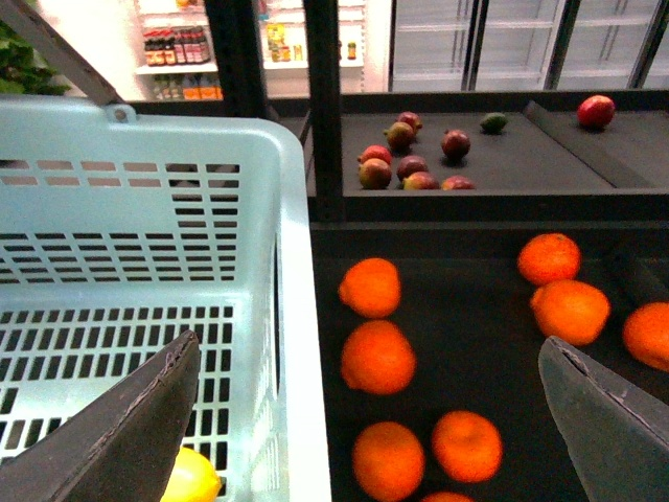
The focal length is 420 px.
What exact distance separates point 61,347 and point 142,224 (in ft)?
0.47

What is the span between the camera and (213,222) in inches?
13.58

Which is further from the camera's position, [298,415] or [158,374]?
[298,415]

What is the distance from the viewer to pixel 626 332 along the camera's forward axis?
57.7 cm

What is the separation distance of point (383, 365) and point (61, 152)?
1.179 feet

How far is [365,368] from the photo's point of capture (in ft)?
1.49

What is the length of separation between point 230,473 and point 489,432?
0.28m

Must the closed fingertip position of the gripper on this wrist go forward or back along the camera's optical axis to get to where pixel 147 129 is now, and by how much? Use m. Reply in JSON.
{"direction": "forward", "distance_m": 0.184}

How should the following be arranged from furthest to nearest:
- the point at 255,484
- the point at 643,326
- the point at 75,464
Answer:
the point at 643,326, the point at 255,484, the point at 75,464

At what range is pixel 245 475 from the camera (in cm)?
31.9

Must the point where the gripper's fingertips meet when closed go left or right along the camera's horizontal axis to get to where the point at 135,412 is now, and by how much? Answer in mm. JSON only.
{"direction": "left", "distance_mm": 43}

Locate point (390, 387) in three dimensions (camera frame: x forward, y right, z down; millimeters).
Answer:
(479, 64, 151)

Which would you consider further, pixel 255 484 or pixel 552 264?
pixel 552 264

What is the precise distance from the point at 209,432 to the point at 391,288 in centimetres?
30.9

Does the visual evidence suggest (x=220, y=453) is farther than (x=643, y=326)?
No

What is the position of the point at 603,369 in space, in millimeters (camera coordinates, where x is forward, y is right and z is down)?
(85, 56, 24)

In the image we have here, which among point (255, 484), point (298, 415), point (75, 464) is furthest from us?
point (255, 484)

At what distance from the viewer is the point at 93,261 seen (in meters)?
0.36

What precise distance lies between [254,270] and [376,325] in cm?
17.1

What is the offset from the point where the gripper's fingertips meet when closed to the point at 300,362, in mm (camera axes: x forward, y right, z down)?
(86, -23, 25)

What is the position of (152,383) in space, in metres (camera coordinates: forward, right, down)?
(0.079, -0.035, 0.024)

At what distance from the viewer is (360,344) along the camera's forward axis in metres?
0.45

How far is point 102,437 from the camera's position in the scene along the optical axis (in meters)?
0.07

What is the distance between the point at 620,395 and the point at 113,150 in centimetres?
31.3

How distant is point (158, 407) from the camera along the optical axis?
80mm

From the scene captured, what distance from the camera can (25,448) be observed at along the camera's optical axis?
1.020ft

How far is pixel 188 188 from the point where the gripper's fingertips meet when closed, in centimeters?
25.8
